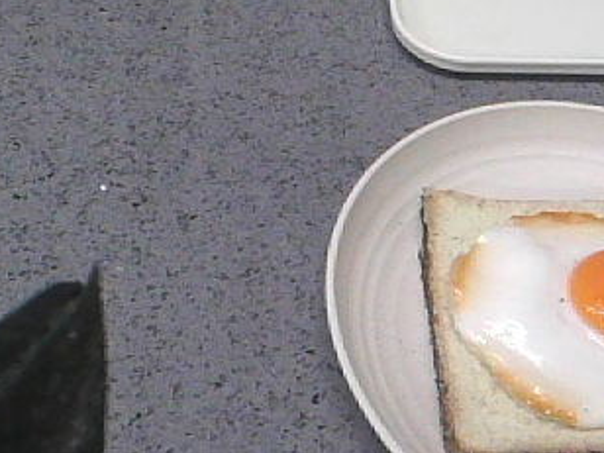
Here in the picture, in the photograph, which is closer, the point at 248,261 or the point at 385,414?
the point at 385,414

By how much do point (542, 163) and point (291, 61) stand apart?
0.410ft

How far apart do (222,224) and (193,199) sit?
17mm

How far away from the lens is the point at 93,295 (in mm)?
104

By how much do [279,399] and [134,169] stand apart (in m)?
0.116

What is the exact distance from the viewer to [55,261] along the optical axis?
1.184 ft

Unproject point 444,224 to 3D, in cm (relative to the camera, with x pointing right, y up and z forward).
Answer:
(5.3, 0.1, 35.7)

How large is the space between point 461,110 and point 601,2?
4.68 inches

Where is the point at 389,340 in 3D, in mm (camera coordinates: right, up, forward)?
(31, -40, 344)

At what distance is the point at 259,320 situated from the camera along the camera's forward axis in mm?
350

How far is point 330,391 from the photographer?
1.099ft

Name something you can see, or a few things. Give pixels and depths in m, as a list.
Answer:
- sandwich (571, 326): 0.326 m

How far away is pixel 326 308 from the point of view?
322 mm

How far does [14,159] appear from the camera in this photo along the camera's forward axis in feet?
1.284

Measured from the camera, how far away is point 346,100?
0.426 meters

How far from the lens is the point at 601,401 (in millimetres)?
312

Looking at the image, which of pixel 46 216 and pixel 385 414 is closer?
pixel 385 414

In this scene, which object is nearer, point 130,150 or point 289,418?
point 289,418
